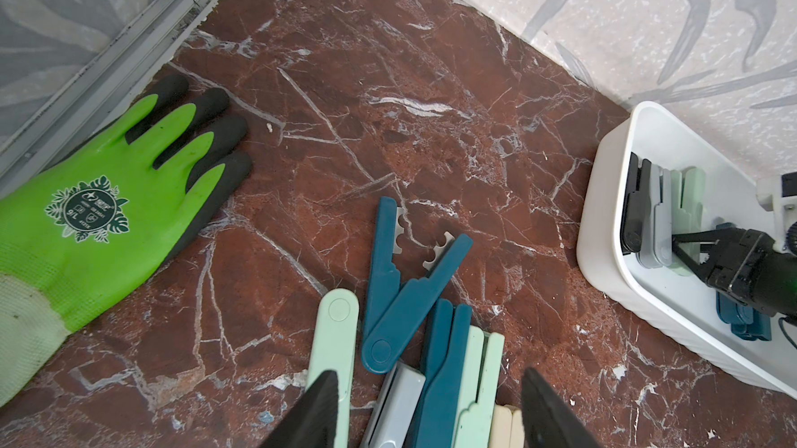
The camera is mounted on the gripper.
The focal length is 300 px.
What's the camera's distance to the green glove? Roughly is fine. 8 inches
Looking at this frame, should the TCP go left to align with the green glove? (yes/no) yes
